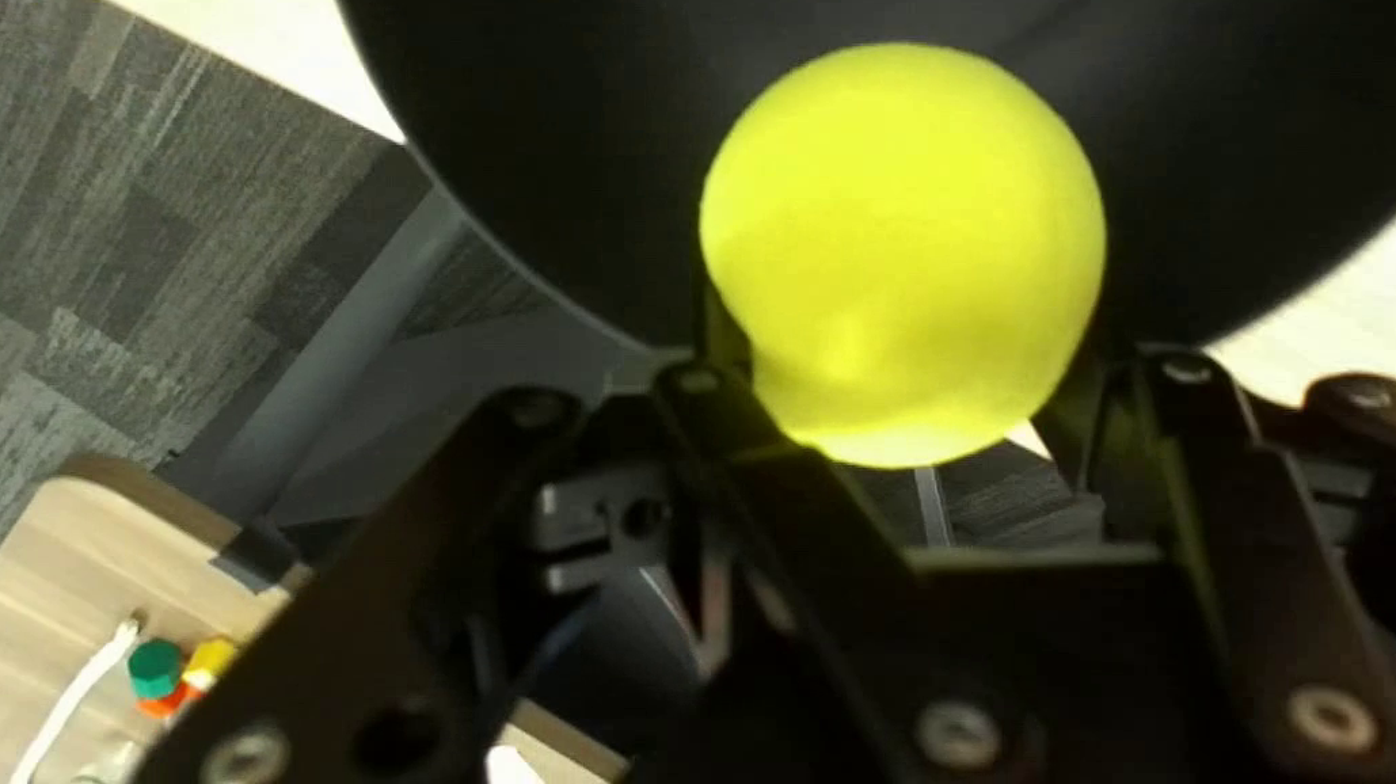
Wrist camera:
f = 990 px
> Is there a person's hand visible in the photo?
No, there is no person's hand visible.
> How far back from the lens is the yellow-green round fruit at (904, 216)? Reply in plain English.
Close to 13.9 centimetres.
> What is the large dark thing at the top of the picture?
It is a smooth black rounded surface that looks like a bowl or pan.
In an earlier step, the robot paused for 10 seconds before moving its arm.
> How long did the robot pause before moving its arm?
10 seconds
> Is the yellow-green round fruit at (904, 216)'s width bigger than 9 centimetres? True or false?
false
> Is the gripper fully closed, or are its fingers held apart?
Held apart
